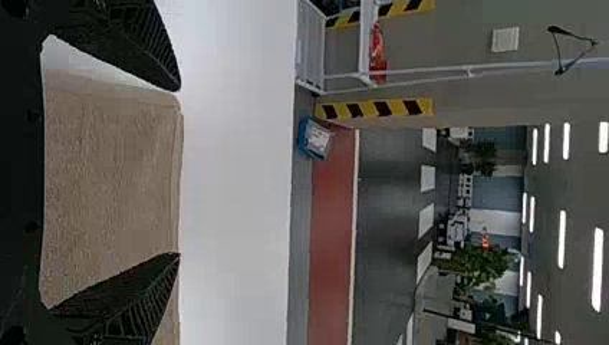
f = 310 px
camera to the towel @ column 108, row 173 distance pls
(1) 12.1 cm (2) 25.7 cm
2

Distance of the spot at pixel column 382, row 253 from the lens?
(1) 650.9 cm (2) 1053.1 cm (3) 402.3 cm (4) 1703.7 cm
3

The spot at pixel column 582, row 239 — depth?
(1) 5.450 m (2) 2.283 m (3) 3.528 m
1

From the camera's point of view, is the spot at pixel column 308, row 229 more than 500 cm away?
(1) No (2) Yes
1

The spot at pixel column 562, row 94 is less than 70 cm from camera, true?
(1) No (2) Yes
1

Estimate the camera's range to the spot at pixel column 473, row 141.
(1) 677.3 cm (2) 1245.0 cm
2

